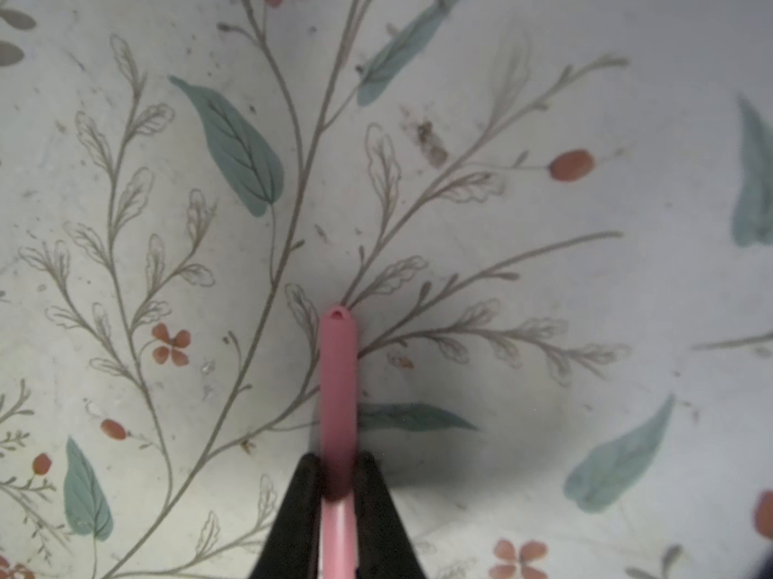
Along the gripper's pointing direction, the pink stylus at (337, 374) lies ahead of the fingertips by 0.5 cm.
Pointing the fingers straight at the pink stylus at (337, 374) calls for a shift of 0.1 cm to the left and 2.7 cm up.
